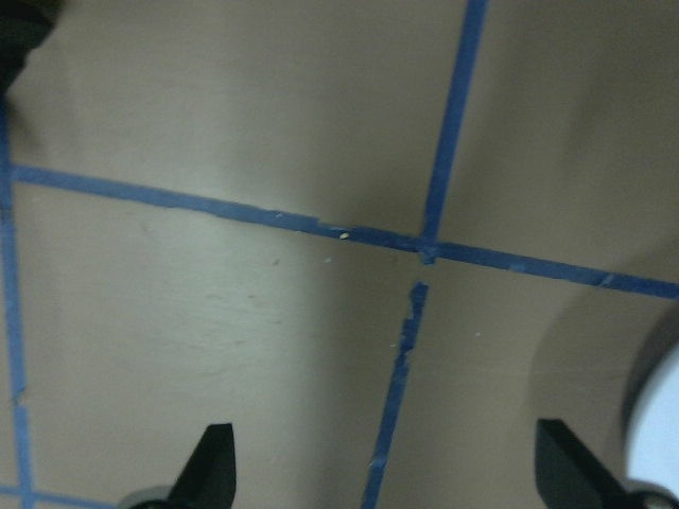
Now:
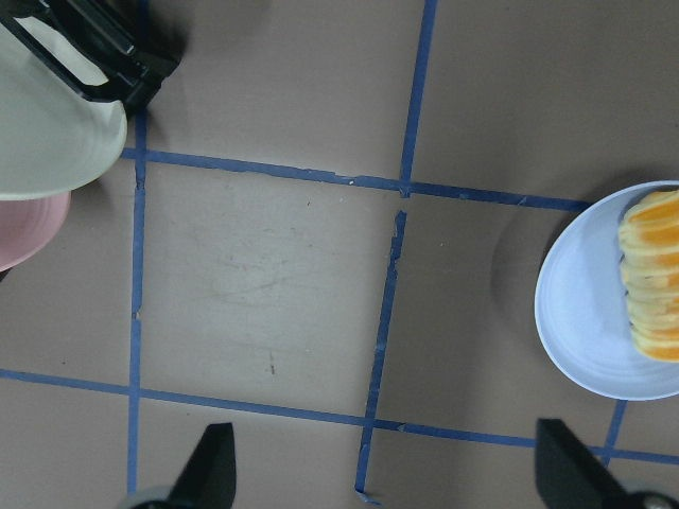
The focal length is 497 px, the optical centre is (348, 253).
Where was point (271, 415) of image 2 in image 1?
out of view
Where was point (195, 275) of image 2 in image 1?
[103, 352]
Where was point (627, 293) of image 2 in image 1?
out of view
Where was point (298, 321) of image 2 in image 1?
[257, 422]
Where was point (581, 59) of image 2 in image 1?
out of view
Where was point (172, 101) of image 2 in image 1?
[49, 88]
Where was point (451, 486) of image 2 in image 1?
out of view
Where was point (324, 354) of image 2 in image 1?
[293, 465]
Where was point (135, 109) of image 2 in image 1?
out of view
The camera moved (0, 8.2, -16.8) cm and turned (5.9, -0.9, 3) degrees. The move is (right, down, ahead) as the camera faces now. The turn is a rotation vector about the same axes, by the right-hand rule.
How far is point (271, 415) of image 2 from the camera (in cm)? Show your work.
In image 1: out of view, so can't triangulate
Estimated depth: about 51.1 cm
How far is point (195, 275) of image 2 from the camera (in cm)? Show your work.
In image 1: (103, 352)
Lens distortion: small
Without the rotation = (103, 352) rotated by (-5.9, 0.9, -3) degrees = (113, 418)
Parallax in y = 418 - 275 = 143 px
Pixels from centre = 418 - 253 = 165 px
Depth = (focal length * move down - pixels from centre * move ahead) / parallax = (497 * 8.2 - 165 * (-16.8)) / 143 = (4075.4 - (-2772)) / 143 = 6847.4 / 143 = 47.9 cm
